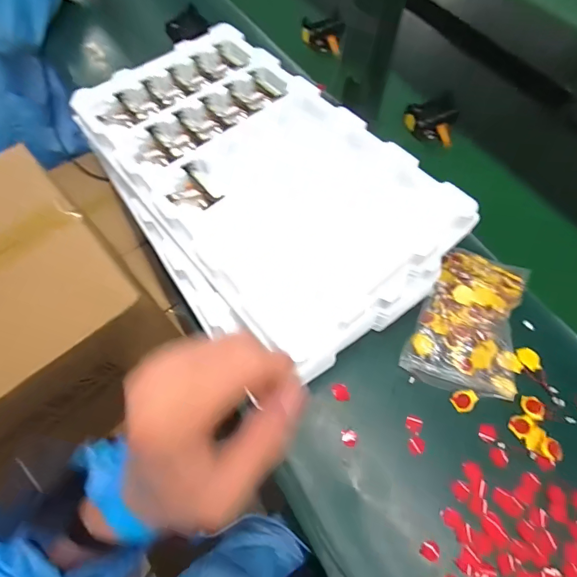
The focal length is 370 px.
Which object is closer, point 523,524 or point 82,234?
point 523,524

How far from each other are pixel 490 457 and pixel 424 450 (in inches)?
2.48

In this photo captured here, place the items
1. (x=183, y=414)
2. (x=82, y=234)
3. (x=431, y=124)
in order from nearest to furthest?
(x=183, y=414)
(x=82, y=234)
(x=431, y=124)

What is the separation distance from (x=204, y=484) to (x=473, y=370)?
334 millimetres

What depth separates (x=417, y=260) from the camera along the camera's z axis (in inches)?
13.97

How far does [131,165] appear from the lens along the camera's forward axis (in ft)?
1.292

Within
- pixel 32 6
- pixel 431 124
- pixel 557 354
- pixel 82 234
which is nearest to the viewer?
pixel 557 354

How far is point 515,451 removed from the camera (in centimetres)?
36.3

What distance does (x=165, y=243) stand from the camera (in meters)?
0.403

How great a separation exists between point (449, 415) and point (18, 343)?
0.552 m

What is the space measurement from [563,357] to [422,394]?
161 mm

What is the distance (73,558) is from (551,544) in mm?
391

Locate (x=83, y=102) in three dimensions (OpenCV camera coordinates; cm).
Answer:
(-24.2, -22.0, 43.3)

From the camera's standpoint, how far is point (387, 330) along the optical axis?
423 mm

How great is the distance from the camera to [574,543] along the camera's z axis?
0.332m

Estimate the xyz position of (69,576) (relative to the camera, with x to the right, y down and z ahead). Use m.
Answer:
(-0.141, 0.185, 0.235)

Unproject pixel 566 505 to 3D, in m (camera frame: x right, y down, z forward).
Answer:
(0.262, 0.204, 0.344)

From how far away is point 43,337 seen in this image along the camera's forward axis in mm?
511

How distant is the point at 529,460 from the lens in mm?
361

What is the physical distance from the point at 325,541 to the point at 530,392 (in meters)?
0.260

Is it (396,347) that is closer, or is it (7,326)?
(396,347)

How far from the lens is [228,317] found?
1.200 feet

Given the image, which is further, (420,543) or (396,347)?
(396,347)
